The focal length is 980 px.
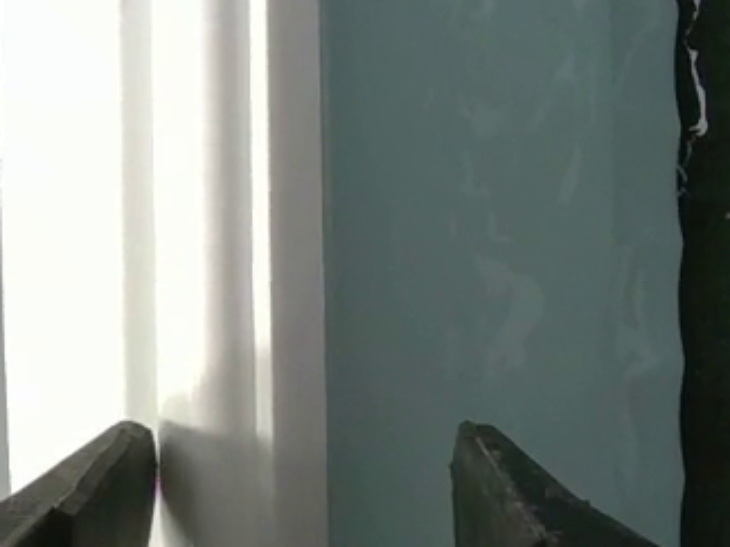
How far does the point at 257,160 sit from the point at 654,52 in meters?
0.146

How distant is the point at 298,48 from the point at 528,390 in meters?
0.093

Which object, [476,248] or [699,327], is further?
[699,327]

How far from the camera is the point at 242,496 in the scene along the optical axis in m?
0.136

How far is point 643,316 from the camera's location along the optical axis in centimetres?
23.8

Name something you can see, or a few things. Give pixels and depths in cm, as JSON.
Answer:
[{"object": "bin wall", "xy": [496, 228], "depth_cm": 19.7}]

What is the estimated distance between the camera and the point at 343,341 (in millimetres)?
165

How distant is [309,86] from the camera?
142mm

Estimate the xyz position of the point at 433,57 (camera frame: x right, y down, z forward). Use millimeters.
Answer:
(13, -40, 186)

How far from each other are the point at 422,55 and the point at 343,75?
0.87 inches

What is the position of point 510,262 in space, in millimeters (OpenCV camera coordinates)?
(29, -2, 199)

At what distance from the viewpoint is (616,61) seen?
9.21 inches

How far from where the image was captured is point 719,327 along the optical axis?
0.247 m

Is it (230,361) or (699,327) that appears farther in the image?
(699,327)

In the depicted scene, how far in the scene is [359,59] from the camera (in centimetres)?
17.2

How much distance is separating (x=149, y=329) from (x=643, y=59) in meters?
0.149

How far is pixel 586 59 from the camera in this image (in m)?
0.225

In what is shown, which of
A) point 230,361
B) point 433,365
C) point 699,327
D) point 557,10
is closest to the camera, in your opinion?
point 230,361
